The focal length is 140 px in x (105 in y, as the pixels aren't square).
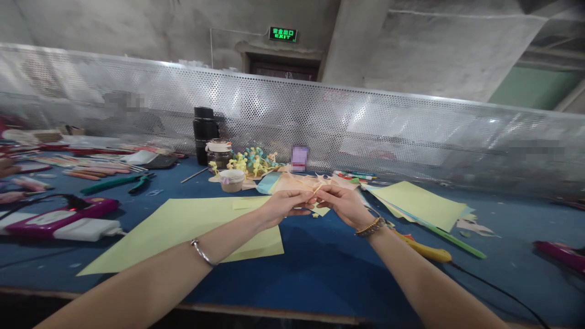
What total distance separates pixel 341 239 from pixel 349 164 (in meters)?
0.54

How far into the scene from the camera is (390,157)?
768 mm

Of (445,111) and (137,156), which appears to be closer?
(137,156)

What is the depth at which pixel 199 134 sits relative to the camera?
578 millimetres

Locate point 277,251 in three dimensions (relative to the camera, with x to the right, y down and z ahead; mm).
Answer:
(-31, 205, 254)

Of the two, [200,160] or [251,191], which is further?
[200,160]

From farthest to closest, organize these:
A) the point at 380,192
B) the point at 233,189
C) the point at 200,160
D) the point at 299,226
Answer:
the point at 200,160 → the point at 380,192 → the point at 233,189 → the point at 299,226

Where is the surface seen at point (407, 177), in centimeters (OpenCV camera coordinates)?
(60.2, 9.8, 77.0)

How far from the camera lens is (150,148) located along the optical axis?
2.260 ft

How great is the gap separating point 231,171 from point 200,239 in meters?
0.28

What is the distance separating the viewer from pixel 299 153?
0.68m

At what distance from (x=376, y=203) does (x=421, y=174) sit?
0.64 m

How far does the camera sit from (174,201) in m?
0.36

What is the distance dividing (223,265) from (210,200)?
203 millimetres

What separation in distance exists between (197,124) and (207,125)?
3.5 centimetres

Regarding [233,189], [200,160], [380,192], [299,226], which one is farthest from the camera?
[200,160]

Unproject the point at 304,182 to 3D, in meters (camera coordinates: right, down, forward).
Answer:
(0.038, 0.096, 0.570)

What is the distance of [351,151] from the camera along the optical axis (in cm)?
71.7

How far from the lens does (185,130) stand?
2.998 feet

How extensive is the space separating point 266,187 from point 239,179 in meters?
0.10

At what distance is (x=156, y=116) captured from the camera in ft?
3.01

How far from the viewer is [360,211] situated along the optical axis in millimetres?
256

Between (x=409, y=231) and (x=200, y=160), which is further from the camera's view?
(x=200, y=160)
